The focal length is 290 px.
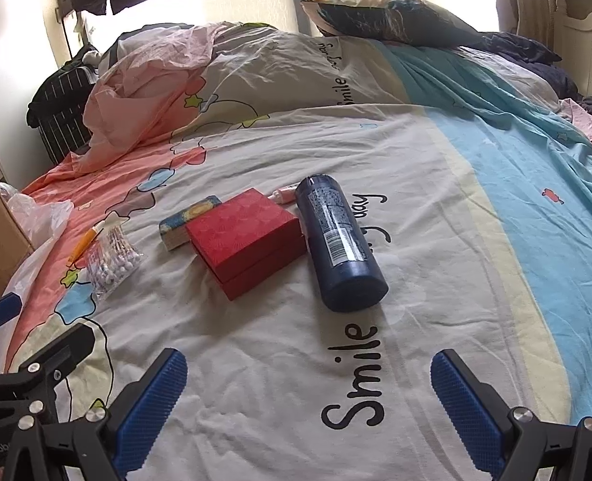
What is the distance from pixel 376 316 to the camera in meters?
0.18

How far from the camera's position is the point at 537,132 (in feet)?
1.08

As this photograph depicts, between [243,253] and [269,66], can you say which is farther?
[269,66]

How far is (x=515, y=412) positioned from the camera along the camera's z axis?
2.15 inches

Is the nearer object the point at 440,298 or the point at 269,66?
the point at 440,298

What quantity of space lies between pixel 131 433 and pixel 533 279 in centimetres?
25.4

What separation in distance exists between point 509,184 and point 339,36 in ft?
1.74

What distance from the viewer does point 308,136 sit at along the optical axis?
0.41 m

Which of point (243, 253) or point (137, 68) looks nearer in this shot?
point (243, 253)

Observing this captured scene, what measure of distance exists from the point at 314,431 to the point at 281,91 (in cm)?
52.2

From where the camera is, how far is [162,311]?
206 mm

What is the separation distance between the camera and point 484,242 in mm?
203

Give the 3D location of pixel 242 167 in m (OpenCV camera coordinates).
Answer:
(-0.066, -0.092, 0.351)

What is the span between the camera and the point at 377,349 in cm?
15.9

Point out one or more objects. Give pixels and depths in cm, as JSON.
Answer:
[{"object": "red box", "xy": [245, 239], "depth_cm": 19.5}, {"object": "tissue pack", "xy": [180, 224], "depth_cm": 24.4}, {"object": "orange tube", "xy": [86, 240], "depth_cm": 29.7}, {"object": "dark blue bottle", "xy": [340, 244], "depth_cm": 18.5}, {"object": "small pink tube", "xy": [285, 193], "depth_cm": 28.0}]

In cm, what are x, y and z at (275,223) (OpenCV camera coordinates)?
(-1.4, -1.2, 20.3)

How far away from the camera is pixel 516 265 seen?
0.18 metres

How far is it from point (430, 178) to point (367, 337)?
0.651 feet
